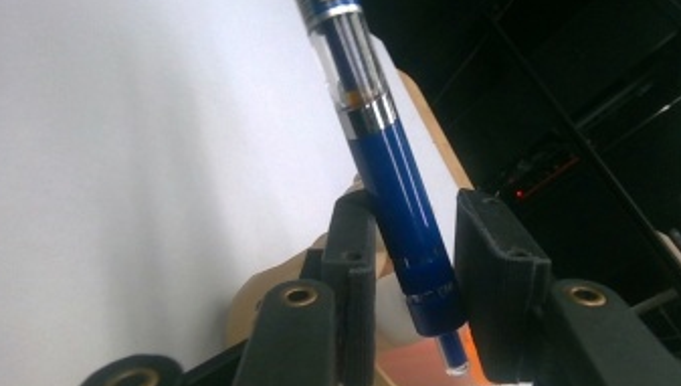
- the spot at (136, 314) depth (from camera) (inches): 7
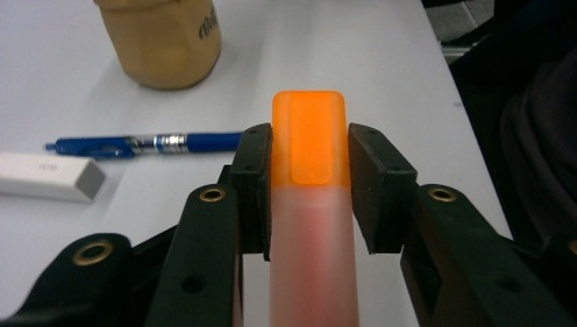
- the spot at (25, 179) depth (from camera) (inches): 6
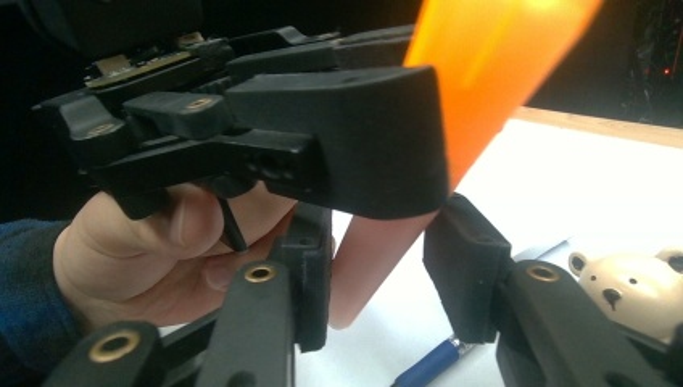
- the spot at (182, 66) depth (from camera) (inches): 4
